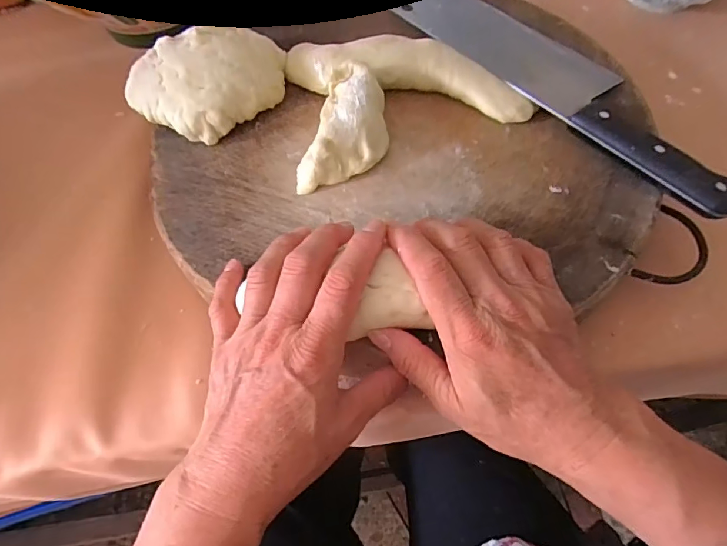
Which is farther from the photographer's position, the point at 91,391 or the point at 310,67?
the point at 310,67

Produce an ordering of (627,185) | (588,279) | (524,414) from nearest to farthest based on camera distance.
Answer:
(524,414), (588,279), (627,185)

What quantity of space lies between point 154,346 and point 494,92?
0.29m

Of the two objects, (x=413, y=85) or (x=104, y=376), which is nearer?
(x=104, y=376)

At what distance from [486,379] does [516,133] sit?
0.20 m

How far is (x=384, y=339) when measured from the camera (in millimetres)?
248

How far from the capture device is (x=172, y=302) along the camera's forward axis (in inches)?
12.56

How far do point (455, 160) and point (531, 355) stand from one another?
15.7cm

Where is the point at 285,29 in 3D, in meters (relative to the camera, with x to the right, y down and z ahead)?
(-0.068, -0.214, 0.412)

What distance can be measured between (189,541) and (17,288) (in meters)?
0.24

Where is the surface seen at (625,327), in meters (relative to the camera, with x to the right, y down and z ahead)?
(0.169, 0.035, 0.303)

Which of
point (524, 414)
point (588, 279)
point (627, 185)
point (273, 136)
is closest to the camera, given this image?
point (524, 414)

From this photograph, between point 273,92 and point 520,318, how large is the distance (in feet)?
0.80

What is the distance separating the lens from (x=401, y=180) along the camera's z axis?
12.60 inches

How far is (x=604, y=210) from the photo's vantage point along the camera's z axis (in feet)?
0.99

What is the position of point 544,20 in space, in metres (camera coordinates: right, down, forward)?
(0.154, -0.213, 0.398)

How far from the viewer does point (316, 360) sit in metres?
0.22

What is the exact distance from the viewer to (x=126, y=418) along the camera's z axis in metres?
0.29

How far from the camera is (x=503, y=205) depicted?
307mm

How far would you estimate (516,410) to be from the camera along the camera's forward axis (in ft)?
0.73

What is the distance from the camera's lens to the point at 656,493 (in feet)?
0.66

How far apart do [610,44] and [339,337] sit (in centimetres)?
41.5
